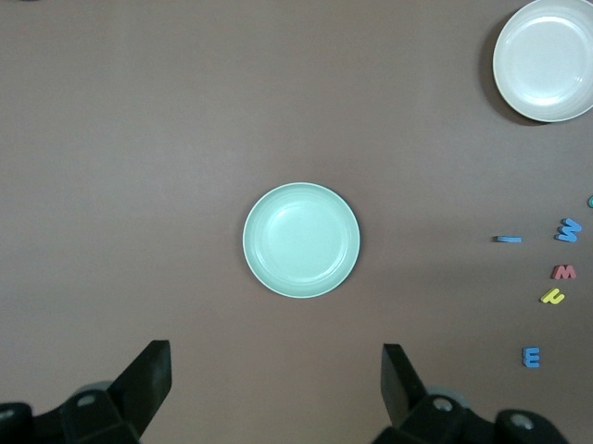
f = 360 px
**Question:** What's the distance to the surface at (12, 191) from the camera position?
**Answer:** 25.4 in.

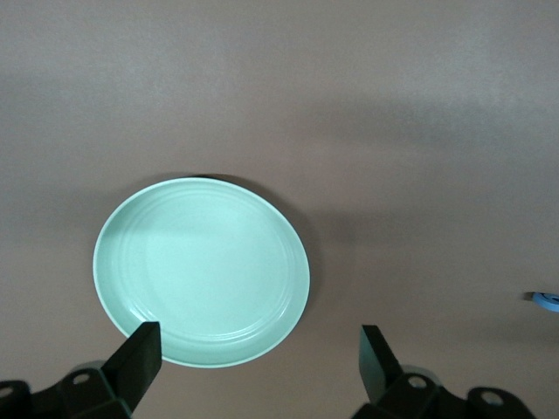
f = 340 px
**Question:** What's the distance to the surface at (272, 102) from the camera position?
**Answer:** 11.4 in.

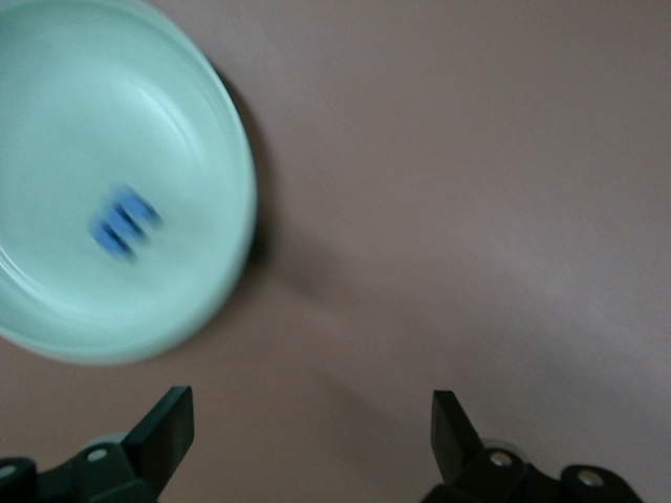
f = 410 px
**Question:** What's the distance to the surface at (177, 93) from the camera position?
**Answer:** 9.0 in.

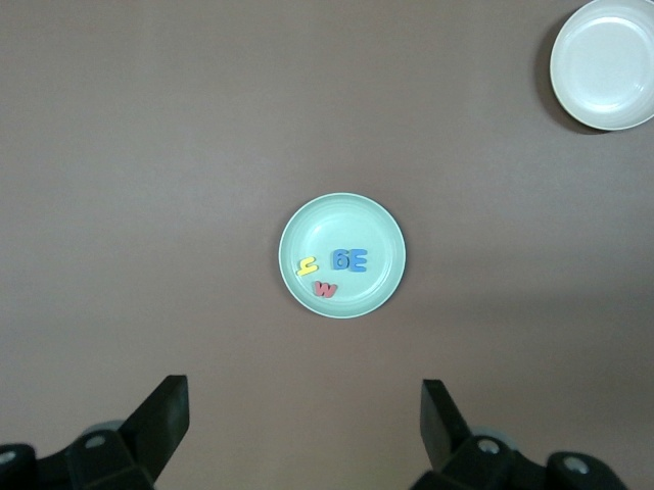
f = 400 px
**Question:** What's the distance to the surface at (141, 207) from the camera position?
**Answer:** 25.6 in.

